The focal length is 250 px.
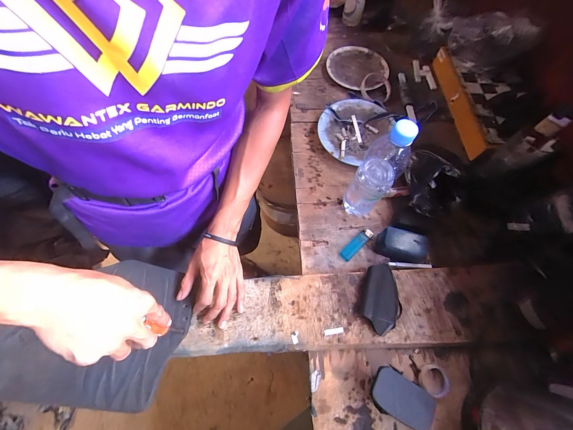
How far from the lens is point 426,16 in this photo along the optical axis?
0.71 meters

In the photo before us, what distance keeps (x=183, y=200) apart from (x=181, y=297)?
0.17m

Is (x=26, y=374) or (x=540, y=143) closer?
(x=26, y=374)

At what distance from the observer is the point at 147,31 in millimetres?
188

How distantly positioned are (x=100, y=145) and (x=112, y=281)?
0.14 metres

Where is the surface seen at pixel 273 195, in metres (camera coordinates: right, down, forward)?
(-0.055, -0.081, 1.053)

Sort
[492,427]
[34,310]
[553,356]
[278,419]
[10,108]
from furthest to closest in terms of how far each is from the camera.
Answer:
[278,419] > [553,356] > [492,427] > [34,310] > [10,108]

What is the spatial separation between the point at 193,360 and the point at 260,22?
129.5cm

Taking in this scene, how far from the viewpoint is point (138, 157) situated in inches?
10.75

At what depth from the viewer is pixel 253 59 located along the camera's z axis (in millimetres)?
269

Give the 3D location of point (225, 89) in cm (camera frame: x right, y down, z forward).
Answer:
(-6.6, -13.6, 27.3)

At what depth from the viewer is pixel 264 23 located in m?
0.24

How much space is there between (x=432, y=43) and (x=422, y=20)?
72 mm

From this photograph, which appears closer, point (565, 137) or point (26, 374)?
point (26, 374)

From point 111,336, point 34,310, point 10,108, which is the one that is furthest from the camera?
point 111,336

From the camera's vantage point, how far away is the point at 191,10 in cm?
19.3

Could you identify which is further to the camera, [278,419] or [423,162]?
[278,419]

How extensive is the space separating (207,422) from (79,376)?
35.71 inches

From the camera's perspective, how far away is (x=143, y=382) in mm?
393

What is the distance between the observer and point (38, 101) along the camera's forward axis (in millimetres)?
189

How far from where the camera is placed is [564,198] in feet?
1.40

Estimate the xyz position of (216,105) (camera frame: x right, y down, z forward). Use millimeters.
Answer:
(-77, -121, 277)
